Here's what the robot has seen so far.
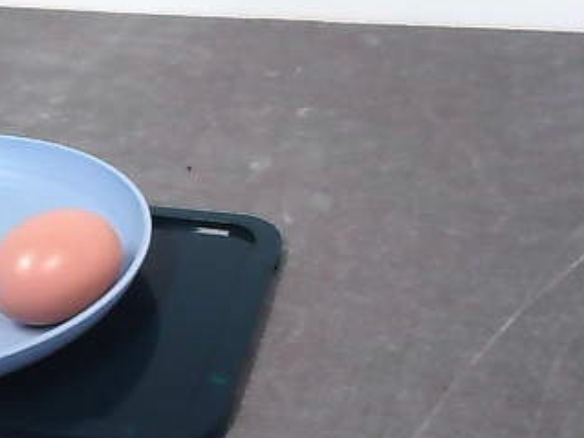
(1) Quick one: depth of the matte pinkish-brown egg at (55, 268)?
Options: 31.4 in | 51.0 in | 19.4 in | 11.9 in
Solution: 11.9 in
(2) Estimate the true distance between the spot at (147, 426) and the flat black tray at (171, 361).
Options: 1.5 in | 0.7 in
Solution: 1.5 in
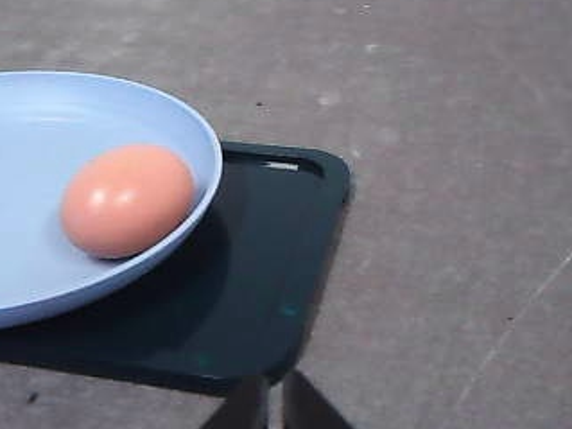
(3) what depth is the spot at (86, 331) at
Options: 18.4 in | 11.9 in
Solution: 11.9 in
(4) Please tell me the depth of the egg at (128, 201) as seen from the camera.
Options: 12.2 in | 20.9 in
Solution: 12.2 in
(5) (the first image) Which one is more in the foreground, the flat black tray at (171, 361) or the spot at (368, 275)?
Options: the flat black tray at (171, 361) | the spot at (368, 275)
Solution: the flat black tray at (171, 361)
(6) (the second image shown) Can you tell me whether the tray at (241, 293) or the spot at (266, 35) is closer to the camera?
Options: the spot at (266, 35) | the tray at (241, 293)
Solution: the tray at (241, 293)
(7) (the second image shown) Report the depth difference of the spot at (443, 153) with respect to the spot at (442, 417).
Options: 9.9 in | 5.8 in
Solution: 5.8 in
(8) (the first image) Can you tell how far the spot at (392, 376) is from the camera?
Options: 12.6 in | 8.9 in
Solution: 12.6 in
